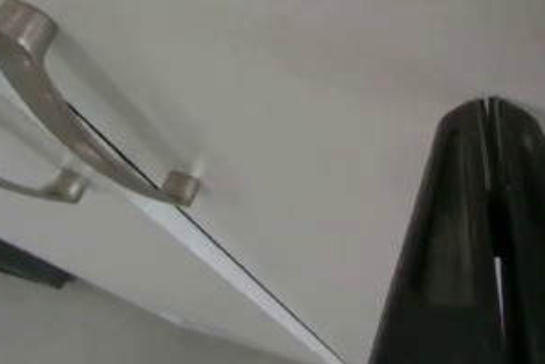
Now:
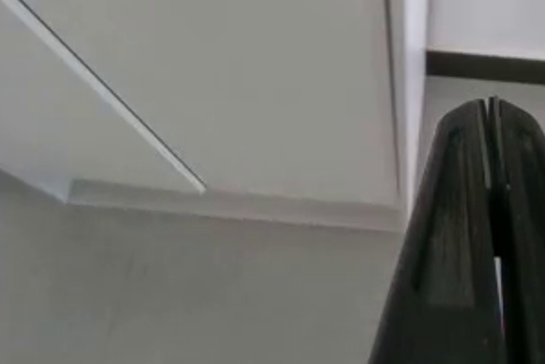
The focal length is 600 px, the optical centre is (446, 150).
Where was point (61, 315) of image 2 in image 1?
out of view
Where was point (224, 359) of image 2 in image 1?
out of view
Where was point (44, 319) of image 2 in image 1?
out of view
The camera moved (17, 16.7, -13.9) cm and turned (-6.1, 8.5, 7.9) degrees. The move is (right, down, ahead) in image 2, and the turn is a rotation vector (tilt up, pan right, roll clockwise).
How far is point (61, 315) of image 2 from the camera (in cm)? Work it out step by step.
In image 1: out of view, so can't triangulate
Depth by eye ≈ 93.4 cm
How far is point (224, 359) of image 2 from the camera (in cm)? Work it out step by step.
In image 1: out of view, so can't triangulate
Depth by eye ≈ 91.8 cm
